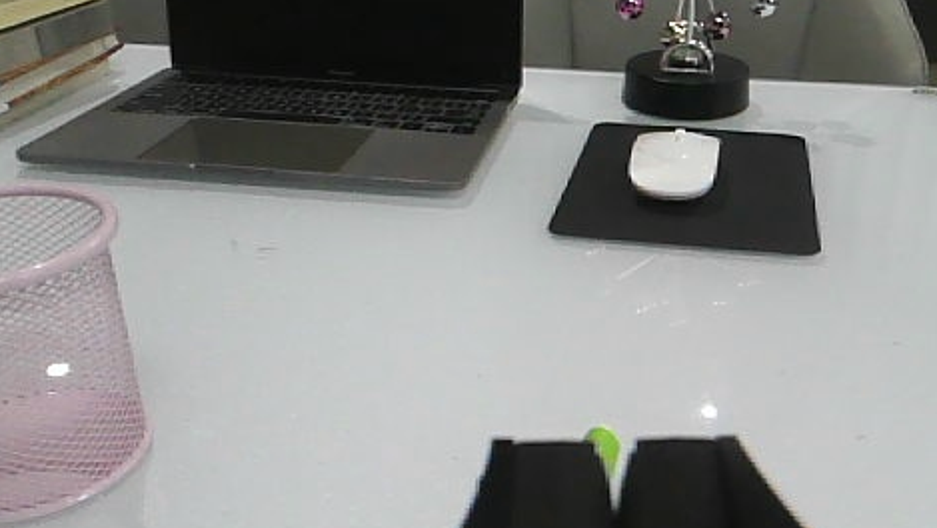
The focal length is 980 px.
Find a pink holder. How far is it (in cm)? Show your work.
Pixel: (56, 431)
Edge pixels: (57, 186), (57, 508)
Size in the image = 508 - 186 = 322 px
Real size ≈ 12.4 cm
Depth = focal length · real size / size in the image = 980 · 12.4 / 322 = 37.7 cm
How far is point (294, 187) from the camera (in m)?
0.641
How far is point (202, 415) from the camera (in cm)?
42.2
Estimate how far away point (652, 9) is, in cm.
102.0
